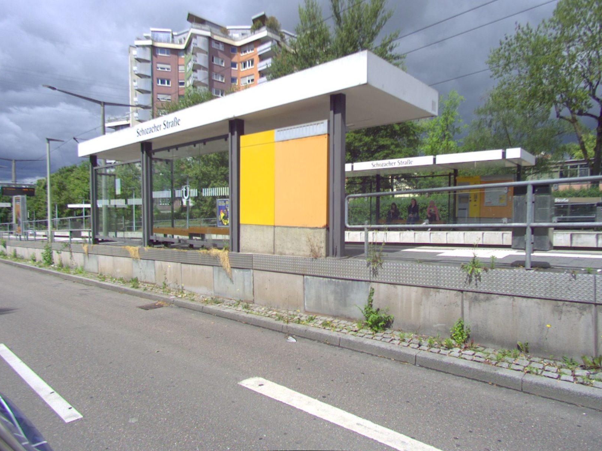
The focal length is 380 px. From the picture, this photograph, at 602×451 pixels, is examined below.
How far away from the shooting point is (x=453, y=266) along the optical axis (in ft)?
13.8

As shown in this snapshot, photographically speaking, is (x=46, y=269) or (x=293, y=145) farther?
(x=46, y=269)

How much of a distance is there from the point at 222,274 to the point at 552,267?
5269mm

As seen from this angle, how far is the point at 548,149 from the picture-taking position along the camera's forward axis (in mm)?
29228

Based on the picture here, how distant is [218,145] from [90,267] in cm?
588

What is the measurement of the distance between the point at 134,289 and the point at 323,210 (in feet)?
17.5

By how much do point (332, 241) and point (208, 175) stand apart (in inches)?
1377

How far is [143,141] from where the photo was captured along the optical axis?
916 cm

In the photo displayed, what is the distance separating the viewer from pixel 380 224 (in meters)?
4.93

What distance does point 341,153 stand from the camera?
17.4ft

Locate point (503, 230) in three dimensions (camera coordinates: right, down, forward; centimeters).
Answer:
(741, 19, 1359)

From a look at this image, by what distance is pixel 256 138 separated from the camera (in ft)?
21.3

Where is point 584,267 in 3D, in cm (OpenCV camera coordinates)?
(278, 40, 364)

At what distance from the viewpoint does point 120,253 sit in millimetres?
10180

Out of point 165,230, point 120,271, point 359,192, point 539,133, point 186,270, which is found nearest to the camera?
point 359,192

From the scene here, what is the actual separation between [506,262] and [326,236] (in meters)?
2.39

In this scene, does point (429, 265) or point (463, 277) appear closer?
point (463, 277)

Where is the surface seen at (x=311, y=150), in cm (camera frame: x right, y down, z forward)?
(16, -109, 563)

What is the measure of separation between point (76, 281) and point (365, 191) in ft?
31.1

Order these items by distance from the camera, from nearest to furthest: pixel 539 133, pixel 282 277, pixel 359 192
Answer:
pixel 359 192 → pixel 282 277 → pixel 539 133

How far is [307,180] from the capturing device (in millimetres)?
5713

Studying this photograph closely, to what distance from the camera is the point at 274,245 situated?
6214 millimetres

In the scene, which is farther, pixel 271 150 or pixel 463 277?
pixel 271 150
